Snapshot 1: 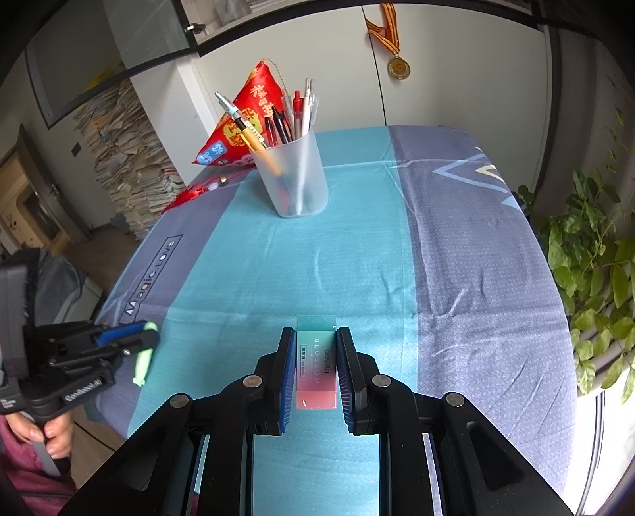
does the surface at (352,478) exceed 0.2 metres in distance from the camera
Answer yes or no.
no
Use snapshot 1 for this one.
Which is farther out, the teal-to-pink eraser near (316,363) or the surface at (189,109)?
the surface at (189,109)
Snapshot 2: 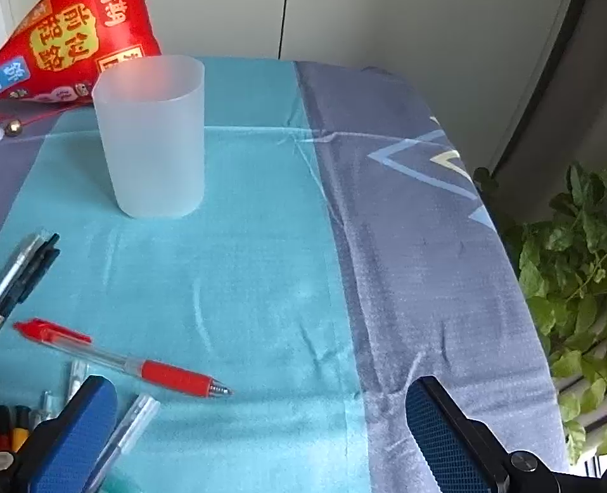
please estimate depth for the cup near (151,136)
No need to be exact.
about 0.21 metres
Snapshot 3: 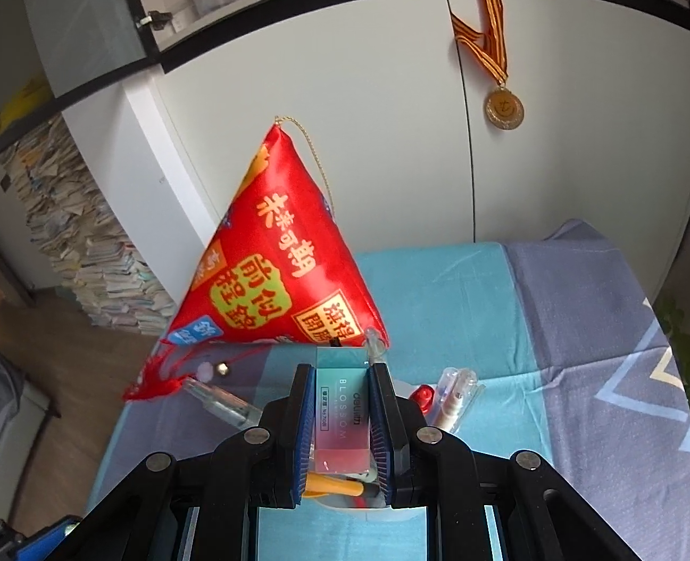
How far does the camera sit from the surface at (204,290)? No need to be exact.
about 0.26 metres
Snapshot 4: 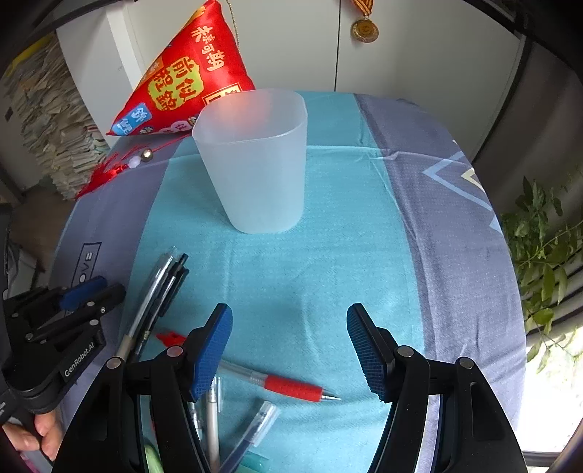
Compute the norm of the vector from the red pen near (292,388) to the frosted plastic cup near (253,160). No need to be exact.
about 0.14 metres
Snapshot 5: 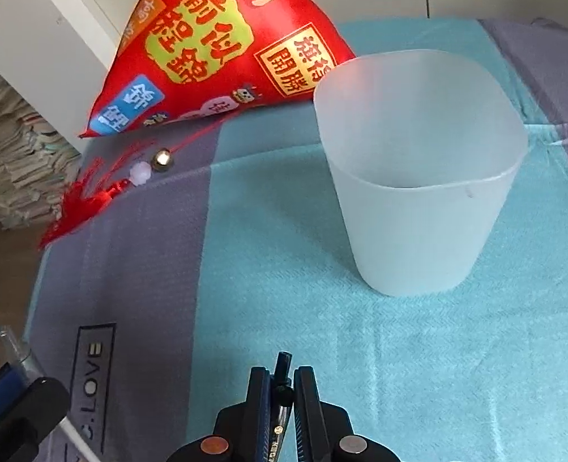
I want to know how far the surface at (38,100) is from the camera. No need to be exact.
about 0.57 metres
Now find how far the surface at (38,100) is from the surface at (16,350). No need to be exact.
about 0.71 metres
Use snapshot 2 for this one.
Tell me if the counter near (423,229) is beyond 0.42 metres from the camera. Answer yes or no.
no
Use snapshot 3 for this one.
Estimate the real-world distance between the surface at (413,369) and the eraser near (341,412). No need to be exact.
about 0.17 metres
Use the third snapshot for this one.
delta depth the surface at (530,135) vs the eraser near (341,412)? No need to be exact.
about 0.32 metres
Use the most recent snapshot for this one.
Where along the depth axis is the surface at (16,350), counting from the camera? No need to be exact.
about 0.10 metres
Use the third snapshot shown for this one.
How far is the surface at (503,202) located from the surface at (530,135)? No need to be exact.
about 0.14 metres
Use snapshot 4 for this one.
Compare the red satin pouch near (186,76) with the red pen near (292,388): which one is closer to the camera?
the red pen
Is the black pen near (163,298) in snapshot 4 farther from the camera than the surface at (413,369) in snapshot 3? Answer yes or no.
no
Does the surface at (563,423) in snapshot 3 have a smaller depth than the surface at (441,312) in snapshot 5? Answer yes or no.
no
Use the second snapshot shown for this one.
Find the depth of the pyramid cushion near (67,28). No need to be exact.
about 0.26 metres
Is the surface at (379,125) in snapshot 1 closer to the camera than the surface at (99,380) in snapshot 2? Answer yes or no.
no
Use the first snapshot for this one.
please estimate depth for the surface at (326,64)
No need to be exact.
about 0.48 metres
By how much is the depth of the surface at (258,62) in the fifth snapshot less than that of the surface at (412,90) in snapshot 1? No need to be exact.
0.27 metres
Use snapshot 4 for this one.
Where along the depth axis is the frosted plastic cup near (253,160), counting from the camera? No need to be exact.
about 0.11 metres
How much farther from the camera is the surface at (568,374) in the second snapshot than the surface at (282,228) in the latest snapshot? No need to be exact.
0.25 metres
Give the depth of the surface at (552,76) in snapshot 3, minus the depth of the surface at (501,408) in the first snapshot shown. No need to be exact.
0.24 metres
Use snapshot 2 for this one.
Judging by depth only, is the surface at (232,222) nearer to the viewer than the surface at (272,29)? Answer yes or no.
yes
